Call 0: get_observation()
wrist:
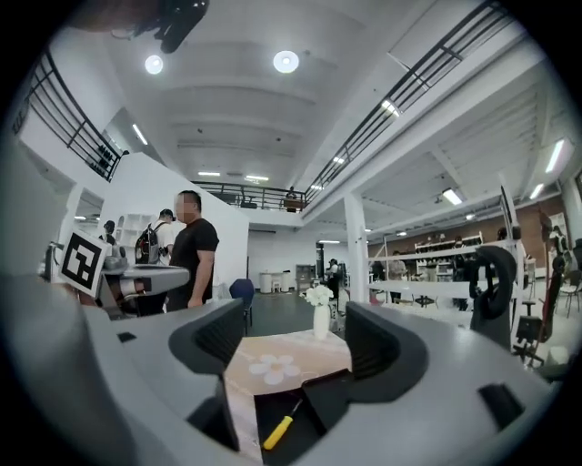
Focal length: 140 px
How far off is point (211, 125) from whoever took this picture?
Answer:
The camera is 4.1 metres from point (211, 125).
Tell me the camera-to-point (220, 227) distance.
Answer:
Maybe 2.5 metres.
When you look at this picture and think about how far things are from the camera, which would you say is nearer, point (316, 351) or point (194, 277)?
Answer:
Point (316, 351).
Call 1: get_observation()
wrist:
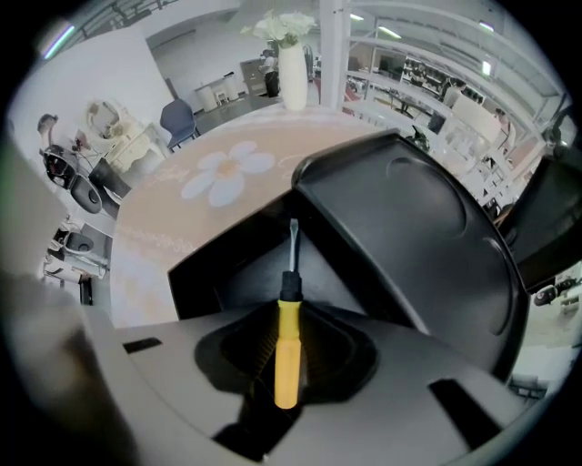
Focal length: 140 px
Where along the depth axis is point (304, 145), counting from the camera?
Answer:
It's about 0.2 metres away.
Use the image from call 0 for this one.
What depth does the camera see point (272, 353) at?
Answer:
Its depth is about 0.5 metres.
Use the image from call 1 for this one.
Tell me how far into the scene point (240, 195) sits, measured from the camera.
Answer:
About 0.2 metres from the camera.
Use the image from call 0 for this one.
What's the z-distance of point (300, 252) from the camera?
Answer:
5.5 metres, roughly.
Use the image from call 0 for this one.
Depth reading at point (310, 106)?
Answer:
Estimated at 3.7 metres.
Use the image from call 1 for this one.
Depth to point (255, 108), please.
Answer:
That's 2.4 metres.
